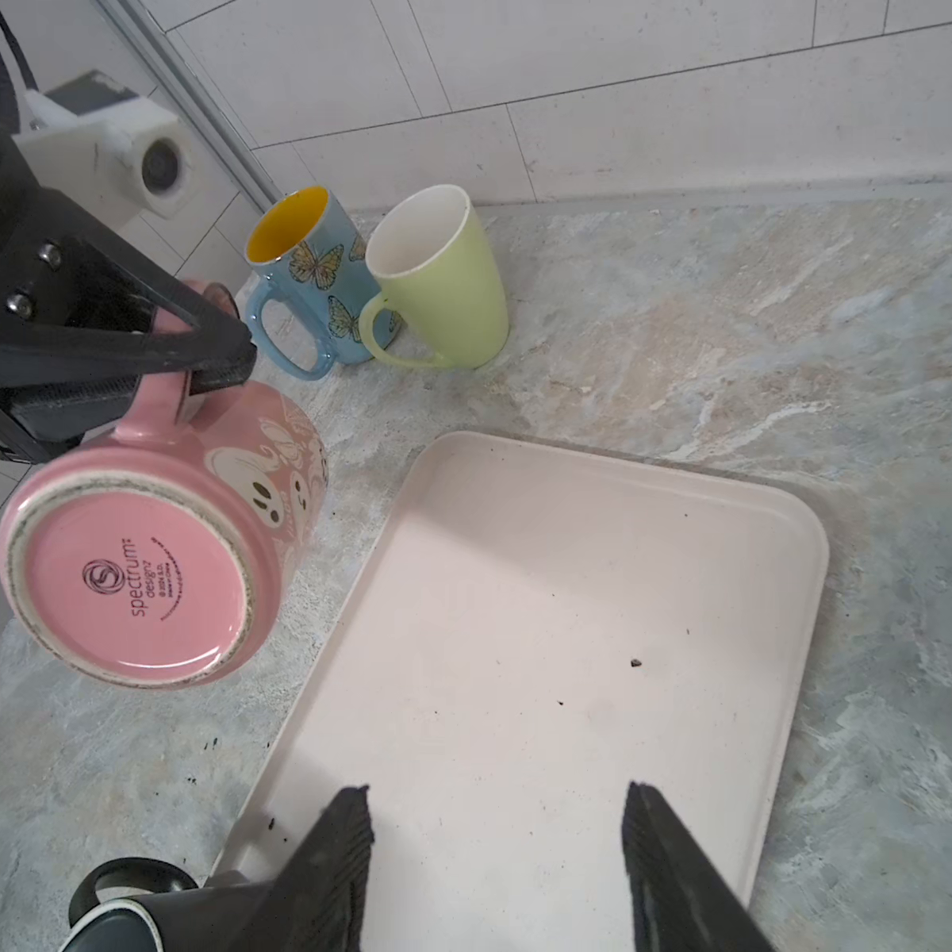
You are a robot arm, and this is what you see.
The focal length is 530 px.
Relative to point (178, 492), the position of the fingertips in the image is lower.
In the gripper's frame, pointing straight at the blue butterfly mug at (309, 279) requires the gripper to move up.
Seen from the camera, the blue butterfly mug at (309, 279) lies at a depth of 42.5cm.
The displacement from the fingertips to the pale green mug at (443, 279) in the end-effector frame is 3.0cm left, 5.7cm up and 32.7cm forward.
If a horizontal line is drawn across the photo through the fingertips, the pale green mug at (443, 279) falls above it.
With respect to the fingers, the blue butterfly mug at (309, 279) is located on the left.
